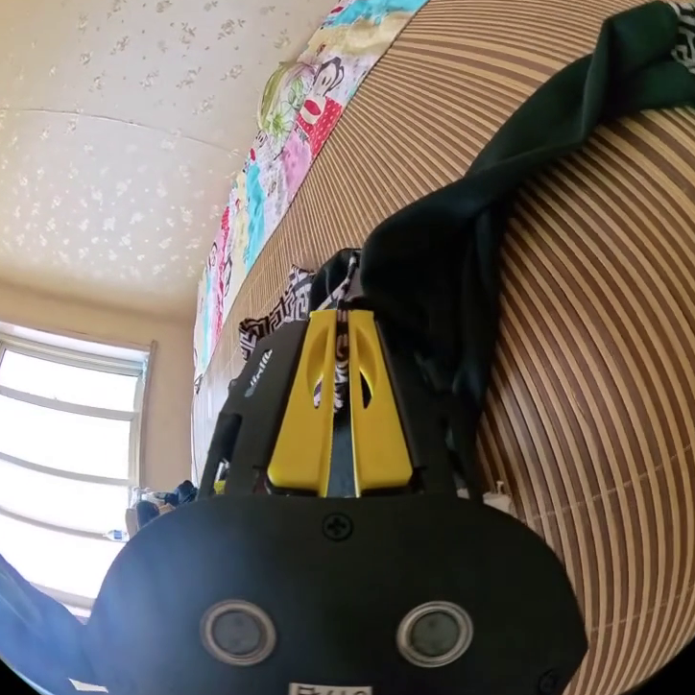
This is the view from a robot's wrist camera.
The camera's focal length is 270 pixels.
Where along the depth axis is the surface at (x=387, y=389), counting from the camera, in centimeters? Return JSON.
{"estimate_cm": 8.4}
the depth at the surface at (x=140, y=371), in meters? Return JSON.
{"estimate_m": 1.525}
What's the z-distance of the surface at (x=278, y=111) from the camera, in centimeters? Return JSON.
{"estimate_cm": 52.7}
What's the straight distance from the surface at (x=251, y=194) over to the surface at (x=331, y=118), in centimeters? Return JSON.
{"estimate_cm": 46.8}
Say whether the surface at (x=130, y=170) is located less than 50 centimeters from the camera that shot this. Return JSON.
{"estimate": false}
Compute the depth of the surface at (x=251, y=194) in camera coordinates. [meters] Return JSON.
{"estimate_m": 0.723}
